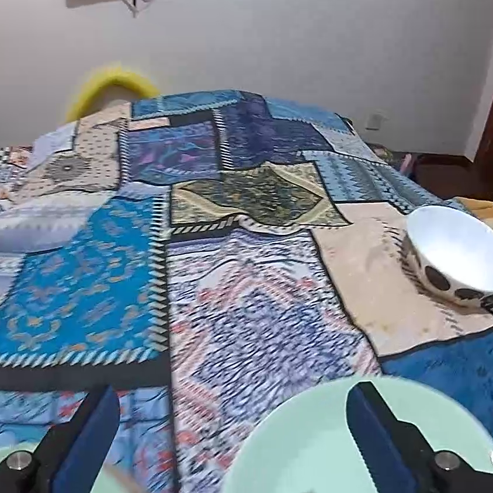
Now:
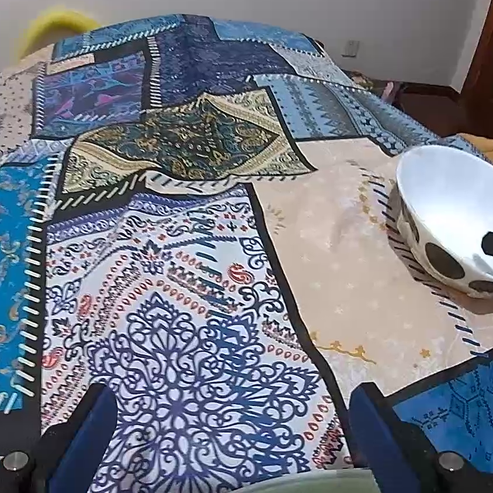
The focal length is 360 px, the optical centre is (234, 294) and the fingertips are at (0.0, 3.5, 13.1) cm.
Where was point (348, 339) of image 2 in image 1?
[377, 322]
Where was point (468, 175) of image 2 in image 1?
[458, 225]
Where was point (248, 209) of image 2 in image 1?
[311, 245]
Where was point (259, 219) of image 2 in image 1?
[318, 251]
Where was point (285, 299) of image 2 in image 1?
[337, 297]
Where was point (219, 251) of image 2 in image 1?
[295, 268]
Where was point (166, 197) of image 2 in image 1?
[255, 233]
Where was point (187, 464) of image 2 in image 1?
[288, 377]
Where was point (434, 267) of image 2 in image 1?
[431, 283]
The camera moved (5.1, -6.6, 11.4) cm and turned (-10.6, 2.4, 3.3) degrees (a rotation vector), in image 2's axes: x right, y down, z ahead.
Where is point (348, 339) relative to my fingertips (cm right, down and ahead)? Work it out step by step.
Same point in image 1: (377, 322)
Lens distortion: small
With the camera's turn undone = (377, 322) rotated by (10.6, -2.4, -3.3) degrees = (360, 248)
Parallax in y = 248 − 339 = -91 px
Pixels from centre = 248 − 294 = -46 px
Depth = (focal length × move down − pixels from centre × move ahead) ÷ parallax = (360 × (-6.6) − (-46) × 11.4) ÷ (-91) = (-2376 − (-524.4)) ÷ (-91) = -1851.6 ÷ (-91) = 20.3 cm
Right of the camera ≈ 6.7 cm
Down from the camera ≈ 2.7 cm
From the fingertips = (right, down, depth) − fingertips = (6.7, 2.7, 20.3) − (0.0, 3.5, 13.1) = (6.7, -0.8, 7.2) cm
Between the fingers? no
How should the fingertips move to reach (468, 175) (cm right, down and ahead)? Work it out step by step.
Same point in image 1: (458, 225)
Lens distortion: too large to triangulate
Depth ≈ 24.7 cm
Right of the camera ≈ 20.0 cm
Down from the camera ≈ -10.1 cm
From the fingertips = (right, down, depth) − fingertips = (20.0, -10.1, 24.7) − (0.0, 3.5, 13.1) = (20.0, -13.6, 11.6) cm
Between the fingers? no
